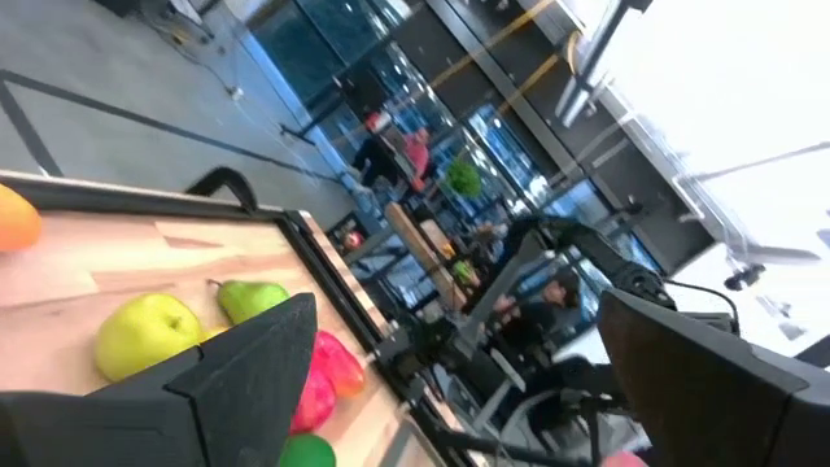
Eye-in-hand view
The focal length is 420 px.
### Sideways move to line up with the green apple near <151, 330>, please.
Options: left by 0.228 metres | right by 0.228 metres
left by 0.228 metres

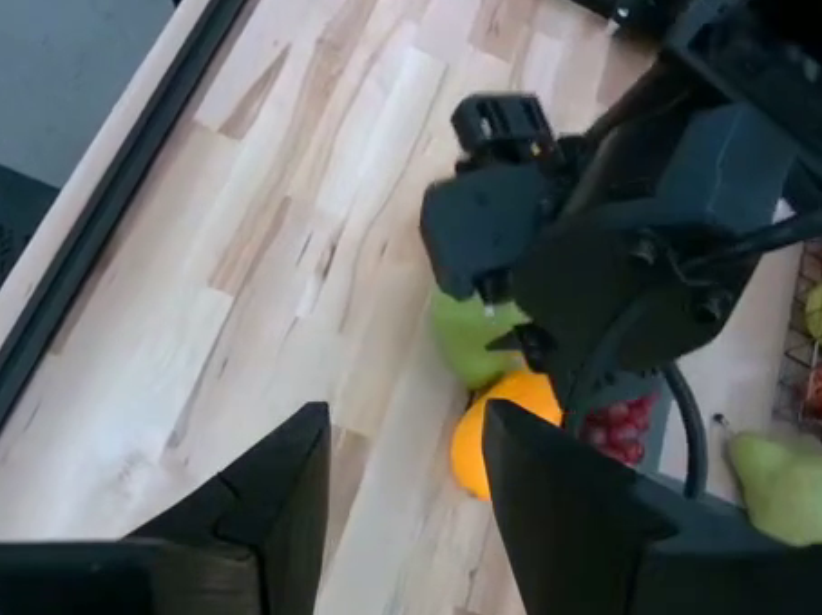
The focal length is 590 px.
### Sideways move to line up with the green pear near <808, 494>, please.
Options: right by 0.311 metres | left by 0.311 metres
right by 0.311 metres

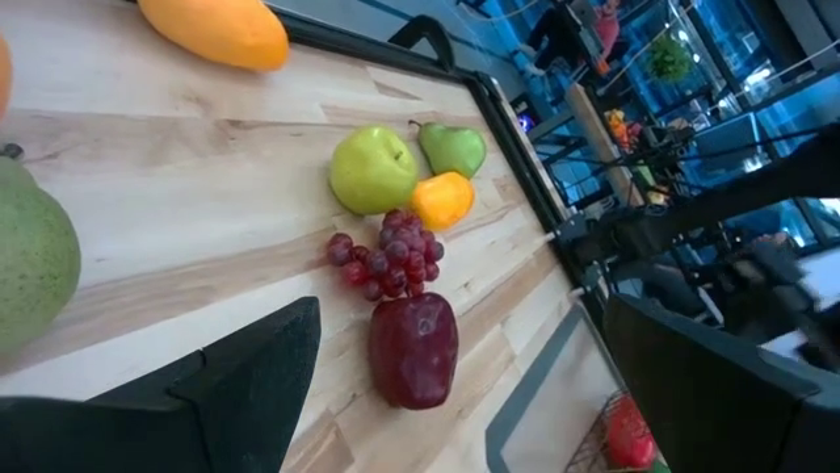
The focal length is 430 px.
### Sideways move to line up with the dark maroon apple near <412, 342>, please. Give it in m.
left by 0.018 metres

